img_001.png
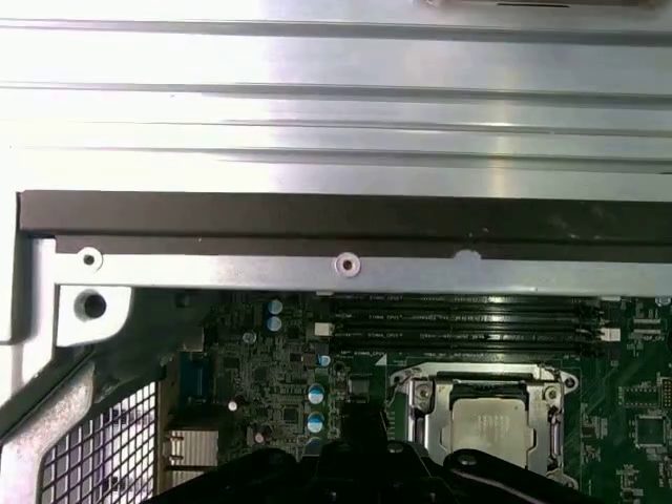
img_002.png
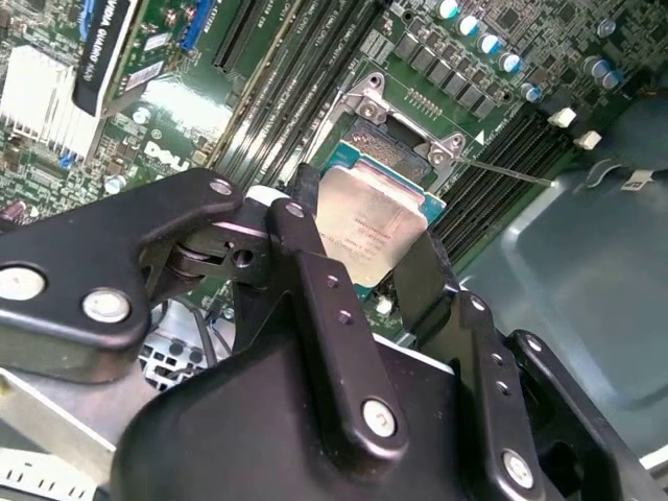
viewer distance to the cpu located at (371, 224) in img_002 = 0.147 m
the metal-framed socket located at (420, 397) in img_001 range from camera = 0.219 m
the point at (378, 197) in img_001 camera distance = 0.079 m
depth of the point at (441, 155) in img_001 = 0.257 m
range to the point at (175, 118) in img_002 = 0.219 m
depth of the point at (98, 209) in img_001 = 0.079 m
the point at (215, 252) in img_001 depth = 0.080 m
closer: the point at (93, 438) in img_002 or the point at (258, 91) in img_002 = the point at (93, 438) in img_002
